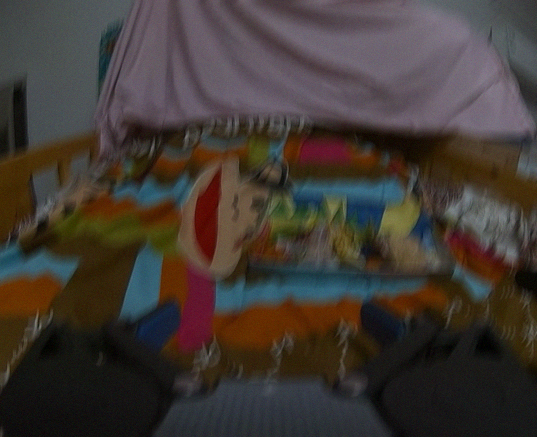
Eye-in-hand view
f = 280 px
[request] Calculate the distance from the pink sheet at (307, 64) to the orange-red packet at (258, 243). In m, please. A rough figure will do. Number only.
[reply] 0.65
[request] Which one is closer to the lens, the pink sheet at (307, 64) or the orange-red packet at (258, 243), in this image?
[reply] orange-red packet
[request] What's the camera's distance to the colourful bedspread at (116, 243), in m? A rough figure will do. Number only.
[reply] 0.36
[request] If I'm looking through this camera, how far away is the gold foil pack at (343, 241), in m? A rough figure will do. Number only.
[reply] 0.46
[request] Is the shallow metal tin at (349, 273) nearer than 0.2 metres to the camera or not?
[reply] No
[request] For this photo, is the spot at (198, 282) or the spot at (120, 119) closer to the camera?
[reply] spot at (198, 282)
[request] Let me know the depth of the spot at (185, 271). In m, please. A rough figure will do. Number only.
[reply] 0.40
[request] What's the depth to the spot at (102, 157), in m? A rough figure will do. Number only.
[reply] 0.69
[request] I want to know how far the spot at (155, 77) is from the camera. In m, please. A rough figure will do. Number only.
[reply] 0.85
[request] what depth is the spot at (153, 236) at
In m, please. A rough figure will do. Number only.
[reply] 0.43
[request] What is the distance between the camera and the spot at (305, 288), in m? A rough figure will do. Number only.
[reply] 0.42
